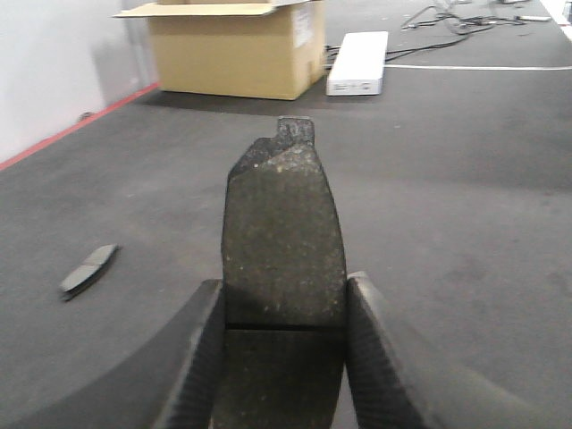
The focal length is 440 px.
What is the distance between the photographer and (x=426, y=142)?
923 millimetres

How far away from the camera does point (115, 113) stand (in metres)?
1.26

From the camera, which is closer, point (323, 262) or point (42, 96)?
point (323, 262)

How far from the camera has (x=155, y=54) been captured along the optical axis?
1.32 meters

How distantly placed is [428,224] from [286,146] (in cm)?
59.3

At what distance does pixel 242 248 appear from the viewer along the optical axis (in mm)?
116

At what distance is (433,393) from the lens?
7.1 centimetres

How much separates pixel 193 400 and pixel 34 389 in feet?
1.67

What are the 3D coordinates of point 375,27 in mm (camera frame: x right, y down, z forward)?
(405, -770, 1974)

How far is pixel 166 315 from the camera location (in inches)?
22.03

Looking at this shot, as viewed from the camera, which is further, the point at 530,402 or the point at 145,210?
the point at 145,210

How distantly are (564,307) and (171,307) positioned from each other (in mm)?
473

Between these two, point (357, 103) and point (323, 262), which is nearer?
point (323, 262)

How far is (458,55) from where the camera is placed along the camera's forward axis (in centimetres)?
146.1

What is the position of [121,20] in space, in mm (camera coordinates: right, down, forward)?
(-498, -553, 1365)

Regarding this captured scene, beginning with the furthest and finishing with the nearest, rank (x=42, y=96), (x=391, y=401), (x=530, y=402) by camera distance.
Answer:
(x=42, y=96) > (x=530, y=402) > (x=391, y=401)

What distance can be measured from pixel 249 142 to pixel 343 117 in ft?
0.84

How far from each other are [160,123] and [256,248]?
1.11m

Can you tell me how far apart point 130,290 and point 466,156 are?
64.7cm

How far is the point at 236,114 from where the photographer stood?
45.74 inches

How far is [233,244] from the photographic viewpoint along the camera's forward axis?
11.6cm

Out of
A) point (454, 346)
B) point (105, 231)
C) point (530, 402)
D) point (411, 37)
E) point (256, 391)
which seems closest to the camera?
point (256, 391)

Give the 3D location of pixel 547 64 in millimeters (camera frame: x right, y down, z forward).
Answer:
(763, -394, 1292)
